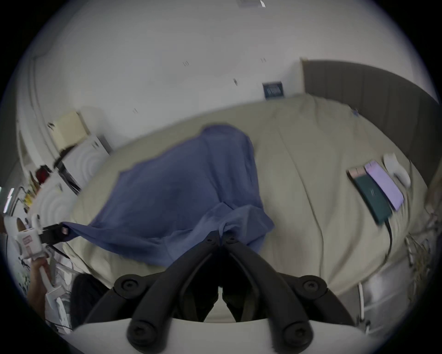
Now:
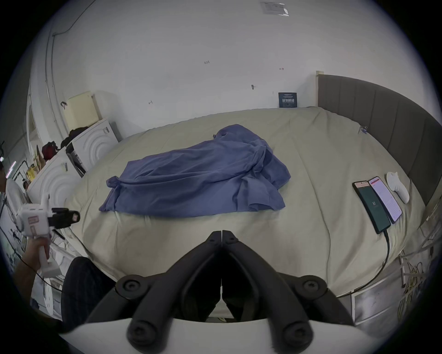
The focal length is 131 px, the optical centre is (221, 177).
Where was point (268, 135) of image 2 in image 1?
[253, 130]
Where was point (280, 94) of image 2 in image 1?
[264, 85]
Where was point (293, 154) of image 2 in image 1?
[280, 148]
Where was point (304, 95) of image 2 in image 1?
[289, 83]
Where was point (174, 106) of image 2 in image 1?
[159, 111]
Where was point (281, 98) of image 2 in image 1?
[266, 89]
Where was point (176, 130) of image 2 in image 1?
[162, 135]
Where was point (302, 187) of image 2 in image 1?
[290, 184]
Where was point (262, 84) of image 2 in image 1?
[244, 78]
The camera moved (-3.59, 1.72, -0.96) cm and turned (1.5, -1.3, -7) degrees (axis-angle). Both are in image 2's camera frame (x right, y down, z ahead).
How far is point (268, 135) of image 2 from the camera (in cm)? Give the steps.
Match in image 1: (253, 130)
Lens distortion: small
Corrected for the turn = (253, 130) rotated by (-1.5, 1.3, 7) degrees = (261, 138)
Shift in x = 261 - 268 = -7 px, too small to triangulate
Depth by eye ≈ 50.7 cm
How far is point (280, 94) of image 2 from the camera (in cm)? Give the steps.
Match in image 1: (264, 85)
Lens distortion: too large to triangulate
Depth by eye ≈ 92.0 cm
